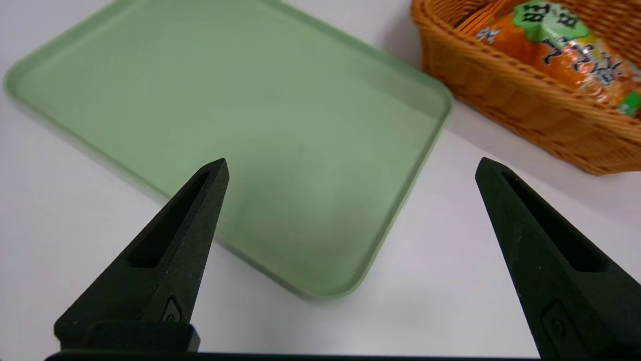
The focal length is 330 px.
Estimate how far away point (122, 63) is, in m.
0.335
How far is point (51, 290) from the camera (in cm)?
24.0
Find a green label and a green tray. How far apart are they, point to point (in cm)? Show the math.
Green label: at (546, 20), depth: about 31.4 cm
Green tray: at (186, 83), depth: about 33.3 cm
Difference in the image plane: about 36.3 cm
Depth difference = 33.3 - 31.4 = 1.9 cm
Total distance = sqrt(difference in the image plane^2 + depth difference^2) = sqrt(36.3^2 + 1.9^2) = 36.3 cm
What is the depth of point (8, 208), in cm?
26.3
